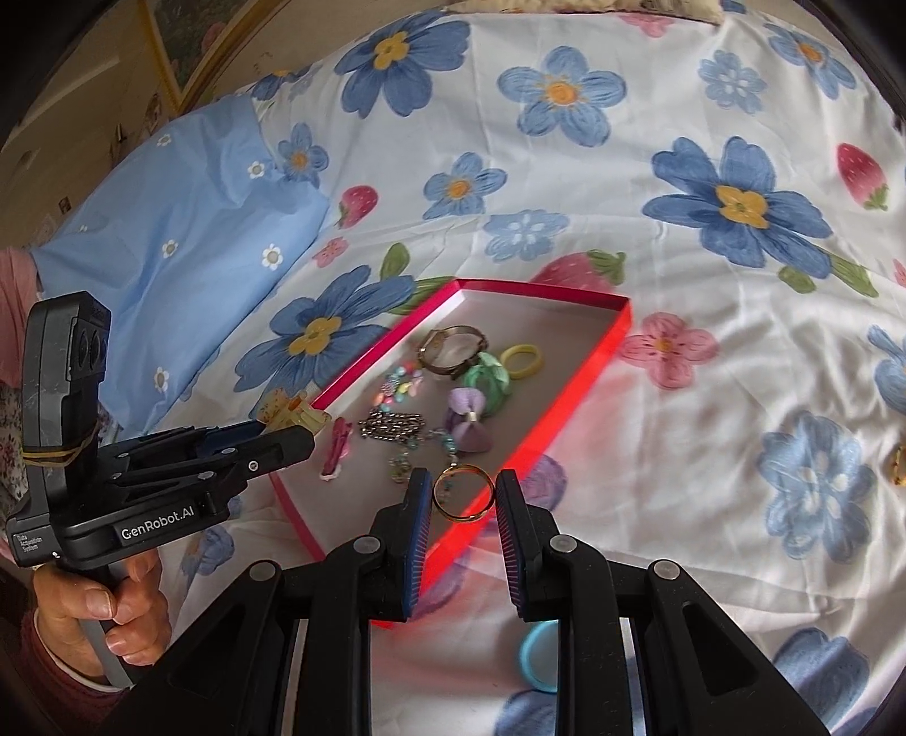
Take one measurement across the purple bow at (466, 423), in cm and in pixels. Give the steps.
Physical span ≈ 4.8 cm
Edges: (461, 387), (471, 452)
Apparent span = √((471 - 461)² + (452 - 387)²) = 66 px
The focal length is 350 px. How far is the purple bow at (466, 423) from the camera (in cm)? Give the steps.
Depth = focal length × physical span / apparent span = 350 × 4.8 / 66 = 25.5 cm
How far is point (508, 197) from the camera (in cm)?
46.0
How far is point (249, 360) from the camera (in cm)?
46.0
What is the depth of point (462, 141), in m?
0.459
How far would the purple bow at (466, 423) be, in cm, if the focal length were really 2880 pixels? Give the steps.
Depth = focal length × physical span / apparent span = 2880 × 4.8 / 66 = 209.5 cm
